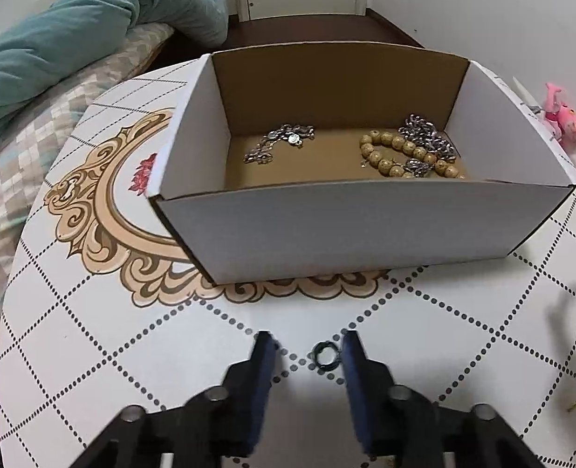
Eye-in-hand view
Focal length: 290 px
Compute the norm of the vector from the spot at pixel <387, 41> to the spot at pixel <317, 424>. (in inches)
about 71.6 in
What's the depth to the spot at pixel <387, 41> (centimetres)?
about 132.8 cm
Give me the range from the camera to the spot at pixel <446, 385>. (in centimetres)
about 10.6 cm
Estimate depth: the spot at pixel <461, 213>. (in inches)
about 3.8 in
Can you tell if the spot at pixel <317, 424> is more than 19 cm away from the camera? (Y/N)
N
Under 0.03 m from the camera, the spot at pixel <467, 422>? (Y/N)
N
